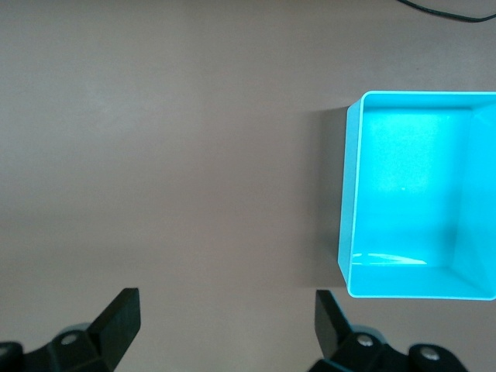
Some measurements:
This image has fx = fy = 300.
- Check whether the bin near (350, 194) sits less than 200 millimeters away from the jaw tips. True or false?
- False.
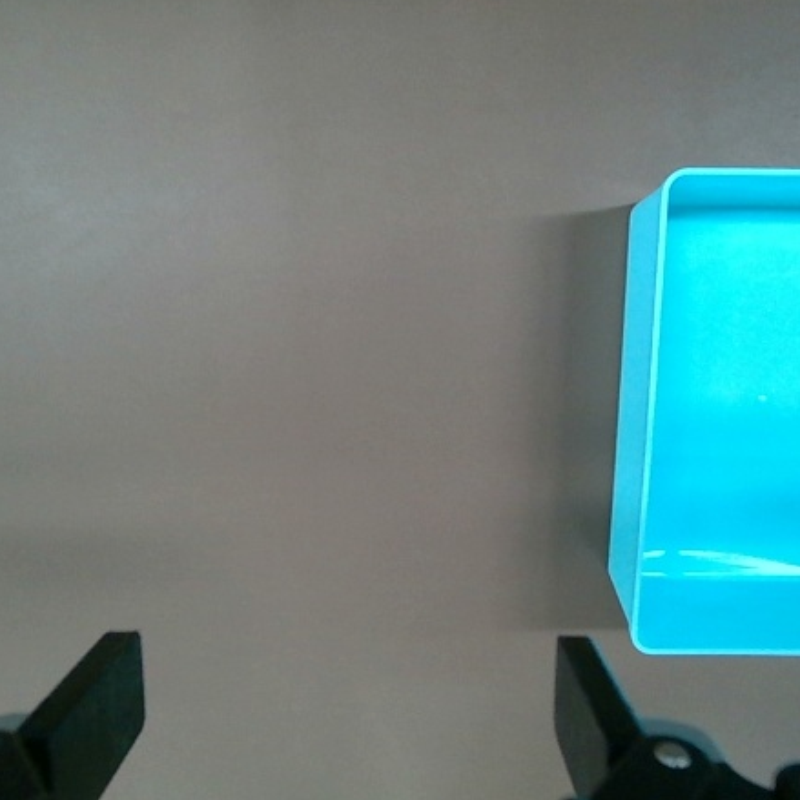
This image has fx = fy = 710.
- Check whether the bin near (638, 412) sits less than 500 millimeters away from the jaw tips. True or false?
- True.
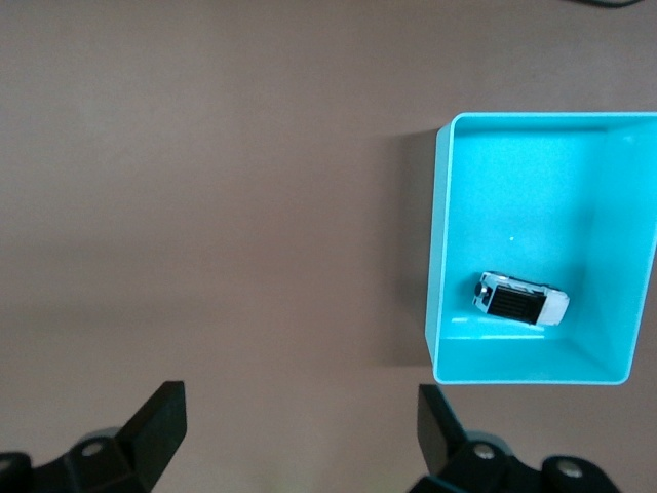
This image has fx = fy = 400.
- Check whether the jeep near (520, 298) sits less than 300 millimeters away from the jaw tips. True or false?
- False.
